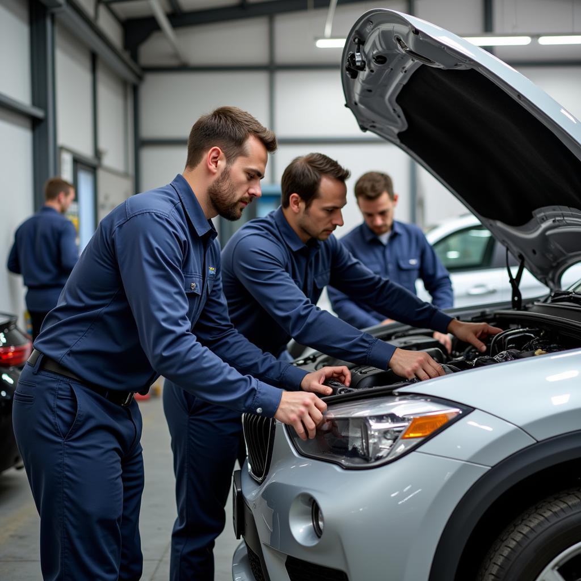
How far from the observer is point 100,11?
10.3 meters

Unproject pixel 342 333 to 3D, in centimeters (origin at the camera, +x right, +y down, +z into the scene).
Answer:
(18, 15, 228)

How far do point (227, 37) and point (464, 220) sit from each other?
26.6 feet

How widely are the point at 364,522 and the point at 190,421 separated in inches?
40.9

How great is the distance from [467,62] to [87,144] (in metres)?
9.31

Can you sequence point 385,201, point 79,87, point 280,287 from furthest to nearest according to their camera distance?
point 79,87
point 385,201
point 280,287

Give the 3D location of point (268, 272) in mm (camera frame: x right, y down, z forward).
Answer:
(-78, -66, 2418)

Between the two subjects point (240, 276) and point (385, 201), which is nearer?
point (240, 276)

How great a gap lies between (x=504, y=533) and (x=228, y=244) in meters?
1.51

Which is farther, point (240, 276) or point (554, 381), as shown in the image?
point (240, 276)

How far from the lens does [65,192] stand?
229 inches

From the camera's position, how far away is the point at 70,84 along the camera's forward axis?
935cm

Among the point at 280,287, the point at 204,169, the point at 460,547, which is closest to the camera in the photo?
the point at 460,547

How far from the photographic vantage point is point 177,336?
1656 millimetres

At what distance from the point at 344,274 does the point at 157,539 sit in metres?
1.51

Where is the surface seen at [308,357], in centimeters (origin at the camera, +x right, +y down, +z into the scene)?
(8, 28, 280)

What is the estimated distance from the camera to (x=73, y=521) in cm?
171

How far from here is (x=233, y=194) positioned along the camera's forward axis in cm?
190

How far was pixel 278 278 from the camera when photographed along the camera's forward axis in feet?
7.89

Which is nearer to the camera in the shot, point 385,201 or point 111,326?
point 111,326

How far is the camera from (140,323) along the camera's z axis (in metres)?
1.67

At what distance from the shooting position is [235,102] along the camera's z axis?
12.6m

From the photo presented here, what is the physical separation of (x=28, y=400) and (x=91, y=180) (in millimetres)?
9308
